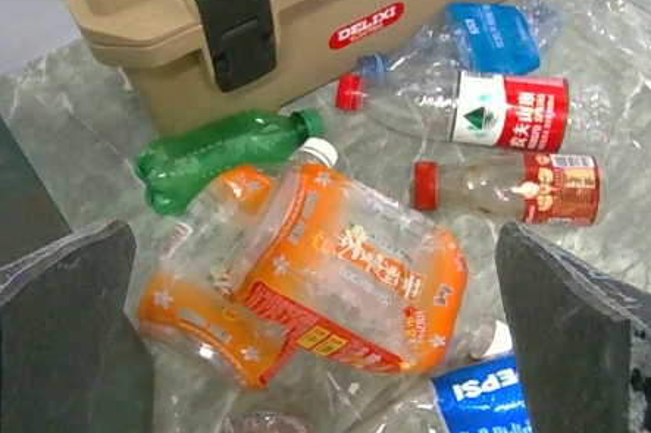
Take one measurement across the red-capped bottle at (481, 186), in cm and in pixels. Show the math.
Actual span ≈ 14.1 cm
Edge pixels: (413, 184), (600, 191)
Span in the image = √((600 − 413)² + (191 − 184)²) = 187 px
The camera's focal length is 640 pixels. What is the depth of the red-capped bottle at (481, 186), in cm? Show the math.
Depth = focal length × actual span / span in the image = 640 × 14.1 / 187 = 48.3 cm
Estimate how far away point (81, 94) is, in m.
0.612
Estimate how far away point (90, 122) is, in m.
0.592
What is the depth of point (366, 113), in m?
0.586
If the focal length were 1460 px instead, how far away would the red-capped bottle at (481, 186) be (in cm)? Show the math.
Depth = focal length × actual span / span in the image = 1460 × 14.1 / 187 = 110.1 cm
